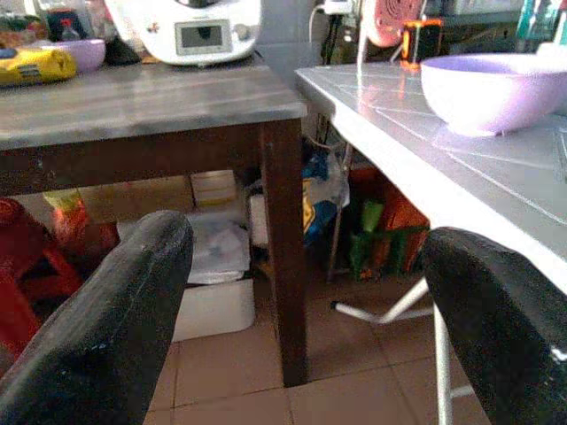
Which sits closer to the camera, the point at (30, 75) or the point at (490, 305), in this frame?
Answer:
the point at (490, 305)
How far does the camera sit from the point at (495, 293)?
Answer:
6.9 centimetres
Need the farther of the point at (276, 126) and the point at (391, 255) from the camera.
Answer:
the point at (391, 255)
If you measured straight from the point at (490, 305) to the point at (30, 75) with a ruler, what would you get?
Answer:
85.8 centimetres
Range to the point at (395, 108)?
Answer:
46.2 centimetres
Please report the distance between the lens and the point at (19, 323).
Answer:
71.7 centimetres
